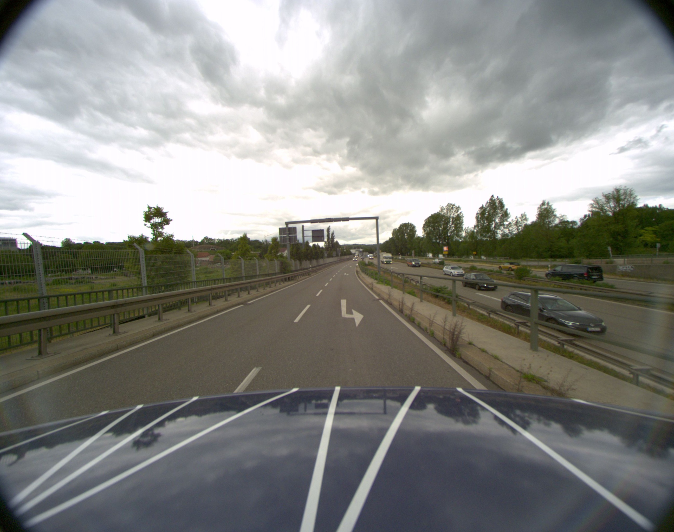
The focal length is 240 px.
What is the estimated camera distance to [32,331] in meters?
3.98

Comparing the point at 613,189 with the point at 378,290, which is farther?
the point at 613,189

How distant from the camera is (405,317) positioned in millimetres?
7138

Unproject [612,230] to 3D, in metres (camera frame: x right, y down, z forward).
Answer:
(48.13, -6.62, 41.54)

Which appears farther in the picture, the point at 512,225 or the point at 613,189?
the point at 512,225

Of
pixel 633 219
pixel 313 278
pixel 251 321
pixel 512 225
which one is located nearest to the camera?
pixel 251 321

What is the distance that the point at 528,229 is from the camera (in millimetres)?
63626

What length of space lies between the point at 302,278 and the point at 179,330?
827 inches

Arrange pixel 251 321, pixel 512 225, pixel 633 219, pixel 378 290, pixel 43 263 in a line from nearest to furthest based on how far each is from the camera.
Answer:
pixel 43 263 → pixel 251 321 → pixel 378 290 → pixel 633 219 → pixel 512 225

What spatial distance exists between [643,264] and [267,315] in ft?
162

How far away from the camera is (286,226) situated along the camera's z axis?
29267mm

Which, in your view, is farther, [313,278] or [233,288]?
[313,278]

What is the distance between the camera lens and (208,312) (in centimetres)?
884

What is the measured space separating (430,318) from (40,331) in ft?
26.5

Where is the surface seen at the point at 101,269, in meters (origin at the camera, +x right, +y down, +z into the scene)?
(-6.16, 0.03, 6.15)

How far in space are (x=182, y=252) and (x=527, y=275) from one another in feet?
101

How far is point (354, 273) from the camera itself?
34787mm

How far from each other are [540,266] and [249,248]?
46.8m

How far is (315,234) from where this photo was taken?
1806 inches

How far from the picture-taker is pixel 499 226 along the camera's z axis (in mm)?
68274

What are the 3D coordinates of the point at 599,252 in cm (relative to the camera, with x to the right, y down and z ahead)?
(5378, -332, 4879)

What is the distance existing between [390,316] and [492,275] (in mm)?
28911

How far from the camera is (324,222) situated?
2931 centimetres
